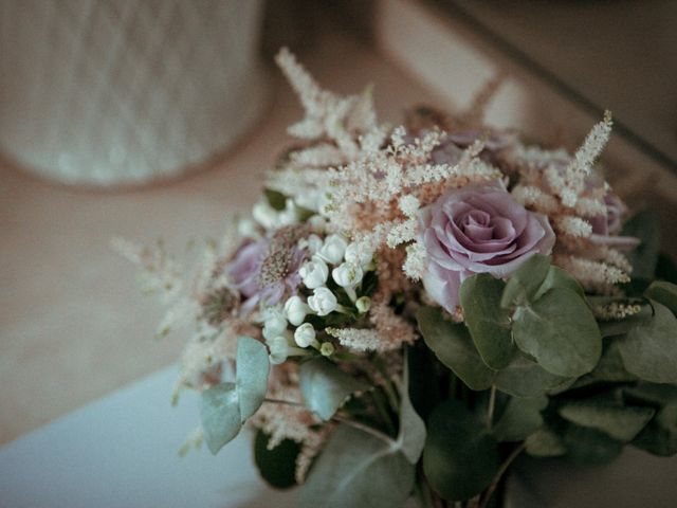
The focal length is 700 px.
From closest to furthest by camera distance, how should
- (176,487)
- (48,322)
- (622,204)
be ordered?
(622,204)
(176,487)
(48,322)

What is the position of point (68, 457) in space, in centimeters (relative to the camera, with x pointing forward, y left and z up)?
(62, 24, -18)

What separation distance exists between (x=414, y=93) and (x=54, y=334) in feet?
2.08

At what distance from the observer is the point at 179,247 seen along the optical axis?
2.93 feet

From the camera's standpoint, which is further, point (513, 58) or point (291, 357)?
point (513, 58)

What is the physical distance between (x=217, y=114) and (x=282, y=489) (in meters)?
0.55

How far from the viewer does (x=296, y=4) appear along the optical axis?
46.4 inches

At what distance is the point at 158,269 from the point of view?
0.52 metres

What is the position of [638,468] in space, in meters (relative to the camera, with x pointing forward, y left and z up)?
(0.53, -0.23, -0.16)

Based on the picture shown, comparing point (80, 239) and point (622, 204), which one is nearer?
point (622, 204)

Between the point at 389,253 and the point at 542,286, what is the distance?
10 centimetres

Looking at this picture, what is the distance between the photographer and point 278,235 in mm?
480

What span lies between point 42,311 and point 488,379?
59cm

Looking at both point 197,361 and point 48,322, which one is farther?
point 48,322

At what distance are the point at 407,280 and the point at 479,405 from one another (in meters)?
0.11

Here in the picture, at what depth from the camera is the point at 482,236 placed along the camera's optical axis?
42cm

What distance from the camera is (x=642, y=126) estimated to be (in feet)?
2.67

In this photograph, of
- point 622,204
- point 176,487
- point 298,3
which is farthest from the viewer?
point 298,3

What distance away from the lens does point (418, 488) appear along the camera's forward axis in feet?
1.69

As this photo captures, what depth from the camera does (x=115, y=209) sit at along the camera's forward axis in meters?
0.94

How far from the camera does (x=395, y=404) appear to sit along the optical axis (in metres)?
0.51

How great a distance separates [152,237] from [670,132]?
0.64 meters

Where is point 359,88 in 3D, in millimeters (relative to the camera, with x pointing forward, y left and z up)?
(1111, -33, 264)
